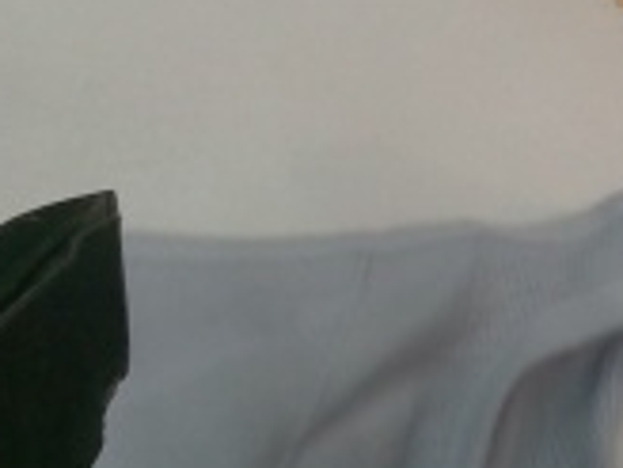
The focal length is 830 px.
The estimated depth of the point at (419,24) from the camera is 35.6 cm.
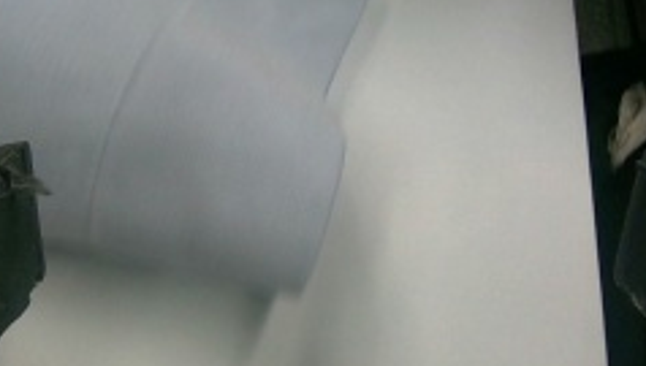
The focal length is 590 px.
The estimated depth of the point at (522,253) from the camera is 19.8 cm.
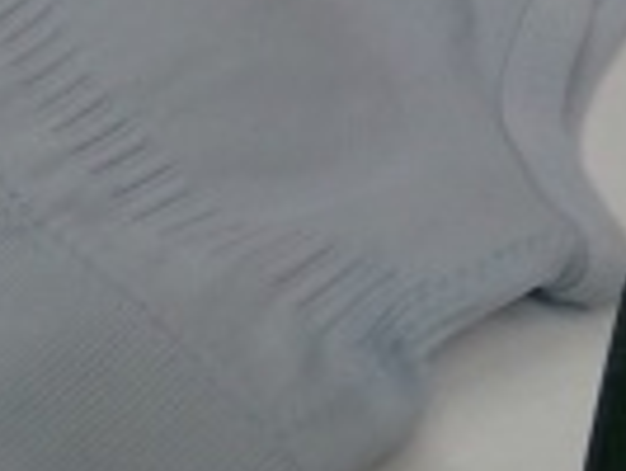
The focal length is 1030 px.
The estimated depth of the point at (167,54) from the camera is 20.9 cm.
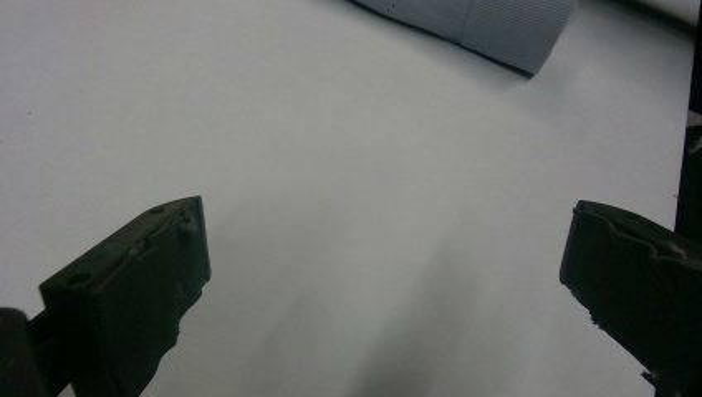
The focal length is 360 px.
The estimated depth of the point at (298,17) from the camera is 24.1 cm.
